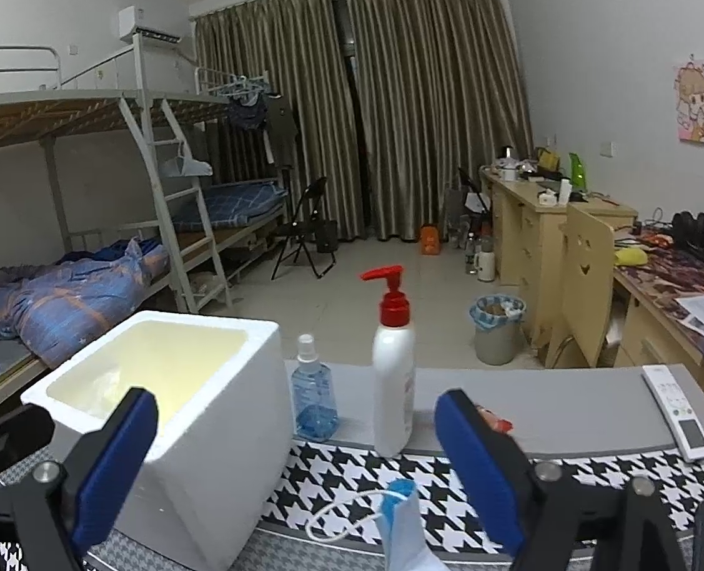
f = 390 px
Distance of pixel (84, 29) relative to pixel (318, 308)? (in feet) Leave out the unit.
9.3

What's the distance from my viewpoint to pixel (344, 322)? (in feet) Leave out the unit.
7.2

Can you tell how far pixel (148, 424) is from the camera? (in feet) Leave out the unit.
0.3

